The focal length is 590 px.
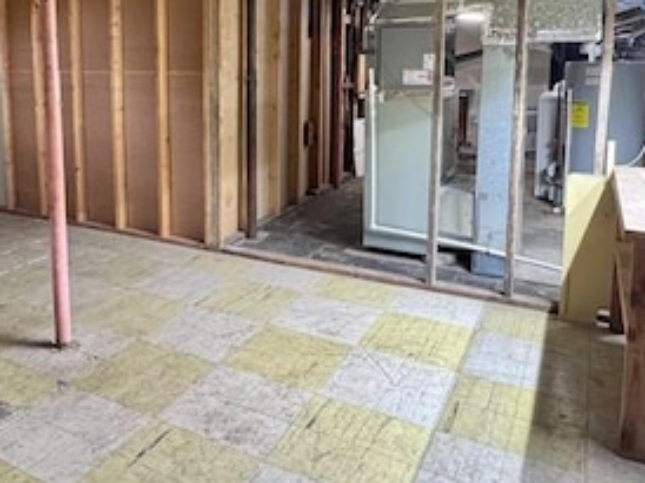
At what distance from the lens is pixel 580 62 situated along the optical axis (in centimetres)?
540

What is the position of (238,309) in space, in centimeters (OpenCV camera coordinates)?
(-50, 35, 340)

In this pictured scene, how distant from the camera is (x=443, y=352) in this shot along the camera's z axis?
3105 millimetres

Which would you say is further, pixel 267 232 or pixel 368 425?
pixel 267 232

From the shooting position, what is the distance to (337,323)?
3.32 m

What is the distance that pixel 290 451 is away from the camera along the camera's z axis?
2.32 meters

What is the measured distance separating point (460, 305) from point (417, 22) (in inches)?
70.7

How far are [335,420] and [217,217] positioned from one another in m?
2.20

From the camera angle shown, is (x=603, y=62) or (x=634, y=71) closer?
(x=603, y=62)

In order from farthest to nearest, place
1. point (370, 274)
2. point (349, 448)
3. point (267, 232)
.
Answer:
point (267, 232) > point (370, 274) > point (349, 448)

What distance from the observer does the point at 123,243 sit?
4.42 m

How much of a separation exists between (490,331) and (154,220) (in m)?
2.56

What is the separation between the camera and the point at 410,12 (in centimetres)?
390

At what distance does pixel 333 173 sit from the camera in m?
6.54

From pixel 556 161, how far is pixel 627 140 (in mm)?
811

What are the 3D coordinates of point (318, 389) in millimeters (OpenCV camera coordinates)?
(-50, 593, 2704)

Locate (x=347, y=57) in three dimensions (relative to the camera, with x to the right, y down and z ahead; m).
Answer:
(0.25, -2.14, 6.70)

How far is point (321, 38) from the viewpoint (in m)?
5.80

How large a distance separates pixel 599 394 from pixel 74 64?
4067 millimetres

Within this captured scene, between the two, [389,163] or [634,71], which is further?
[634,71]

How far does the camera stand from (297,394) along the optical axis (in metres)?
2.65

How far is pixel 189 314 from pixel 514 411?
5.28 feet

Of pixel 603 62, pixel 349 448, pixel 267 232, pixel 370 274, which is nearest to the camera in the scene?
pixel 349 448
